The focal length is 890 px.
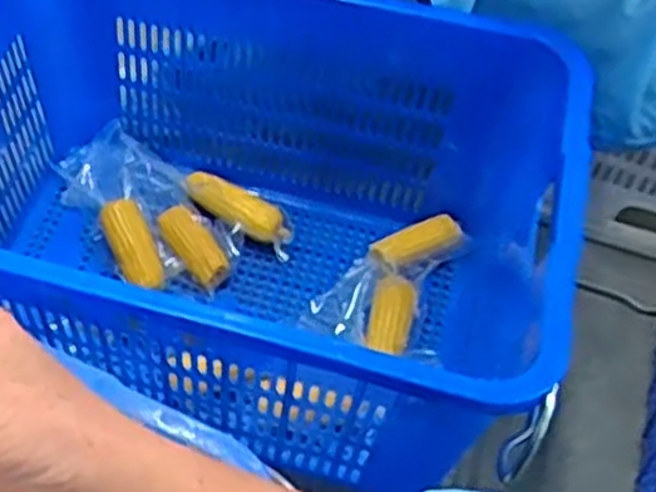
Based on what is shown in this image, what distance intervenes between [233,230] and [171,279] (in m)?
0.093

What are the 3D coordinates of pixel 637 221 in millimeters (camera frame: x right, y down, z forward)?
(376, -29, 1157)

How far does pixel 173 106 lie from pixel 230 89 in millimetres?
78

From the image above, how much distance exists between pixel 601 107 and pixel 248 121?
1.262 feet

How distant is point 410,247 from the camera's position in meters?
1.040

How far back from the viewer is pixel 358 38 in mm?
948

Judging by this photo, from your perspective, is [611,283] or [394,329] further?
[611,283]

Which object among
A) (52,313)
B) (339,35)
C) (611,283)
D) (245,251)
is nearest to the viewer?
(52,313)

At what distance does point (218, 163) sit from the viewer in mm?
1106

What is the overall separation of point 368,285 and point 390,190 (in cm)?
13.0

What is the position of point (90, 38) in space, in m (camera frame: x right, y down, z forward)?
(-0.268, -0.234, 0.978)

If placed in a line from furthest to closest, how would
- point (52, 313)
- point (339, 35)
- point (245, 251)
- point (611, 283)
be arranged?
point (611, 283), point (245, 251), point (339, 35), point (52, 313)

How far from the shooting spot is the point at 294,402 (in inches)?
29.77

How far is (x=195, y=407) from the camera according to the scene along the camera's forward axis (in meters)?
0.798

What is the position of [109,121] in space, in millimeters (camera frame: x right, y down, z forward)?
(-271, -154, 1073)

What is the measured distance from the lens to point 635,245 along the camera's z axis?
45.88 inches

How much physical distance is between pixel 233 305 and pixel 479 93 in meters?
0.352

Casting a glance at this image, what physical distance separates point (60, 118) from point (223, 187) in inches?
8.61

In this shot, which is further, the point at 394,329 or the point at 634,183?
the point at 634,183

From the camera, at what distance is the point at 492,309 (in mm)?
997

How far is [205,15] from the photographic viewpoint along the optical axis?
949 mm

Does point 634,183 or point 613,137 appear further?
point 634,183

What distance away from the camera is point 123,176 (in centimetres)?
103.2
